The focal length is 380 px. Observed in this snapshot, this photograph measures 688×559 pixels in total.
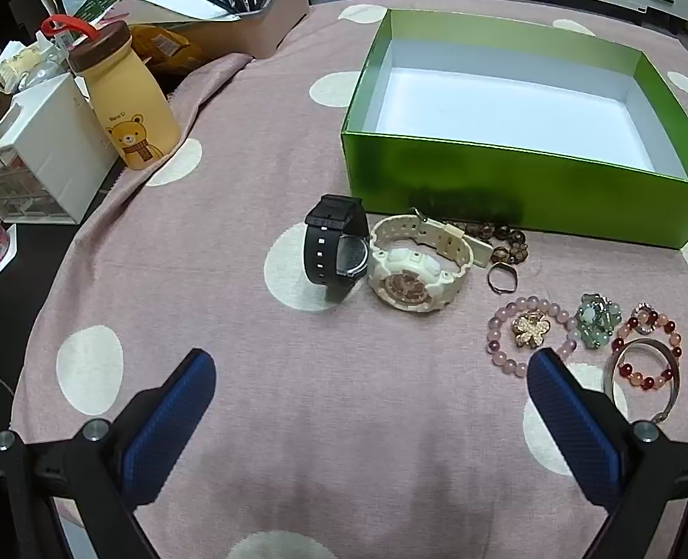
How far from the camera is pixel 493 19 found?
0.915ft

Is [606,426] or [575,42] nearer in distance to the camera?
[606,426]

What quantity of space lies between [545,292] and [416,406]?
11.2 cm

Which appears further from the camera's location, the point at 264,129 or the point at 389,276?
the point at 264,129

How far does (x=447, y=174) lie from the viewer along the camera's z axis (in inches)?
8.63

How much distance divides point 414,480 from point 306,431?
0.216ft

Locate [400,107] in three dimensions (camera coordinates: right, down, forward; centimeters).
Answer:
(5.1, -15.9, 32.2)

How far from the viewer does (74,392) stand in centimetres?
22.3

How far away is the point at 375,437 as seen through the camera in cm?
19.7

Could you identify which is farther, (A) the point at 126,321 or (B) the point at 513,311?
(A) the point at 126,321

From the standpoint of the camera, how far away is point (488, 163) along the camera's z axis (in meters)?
0.202

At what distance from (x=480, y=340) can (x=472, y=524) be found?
0.360 feet

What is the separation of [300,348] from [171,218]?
0.162 m

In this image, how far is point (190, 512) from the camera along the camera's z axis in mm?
183

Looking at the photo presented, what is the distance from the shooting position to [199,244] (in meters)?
0.275

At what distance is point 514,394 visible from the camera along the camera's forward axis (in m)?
0.197

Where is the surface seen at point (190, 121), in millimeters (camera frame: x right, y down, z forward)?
(-162, -160, 346)

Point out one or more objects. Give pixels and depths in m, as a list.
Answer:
- brown cap (100,45): 0.221 m
